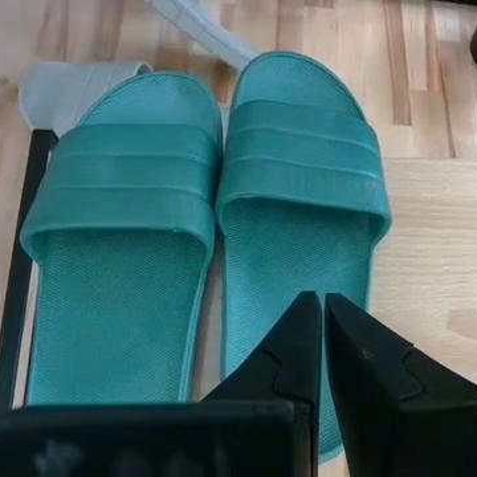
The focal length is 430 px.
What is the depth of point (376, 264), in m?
0.294
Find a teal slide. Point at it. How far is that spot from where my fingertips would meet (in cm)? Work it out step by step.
Where the fingertips would meet: at (331, 310), depth ≈ 10.9 cm
Teal slide: at (273, 184), depth ≈ 23.9 cm
Ahead = object depth − fingertip depth = 23.9 − 10.9 = 13.0 cm
Right of the fingertips ≈ -2.0 cm
Down from the fingertips ≈ -4.7 cm
Total distance = √(ahead² + right² + down²) = √(13.0² + (-2.0)² + (-4.7)²) = 14.0 cm
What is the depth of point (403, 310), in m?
0.286
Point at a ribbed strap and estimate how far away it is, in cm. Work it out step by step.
Pixel: (129, 178)
Edge pixels: (37, 193), (212, 193)
Size in pixels = 212 − 37 = 175 px
True size ≈ 9.6 cm
Depth = focal length × true size / size in pixels = 430 × 9.6 / 175 = 23.6 cm
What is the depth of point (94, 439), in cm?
3.5
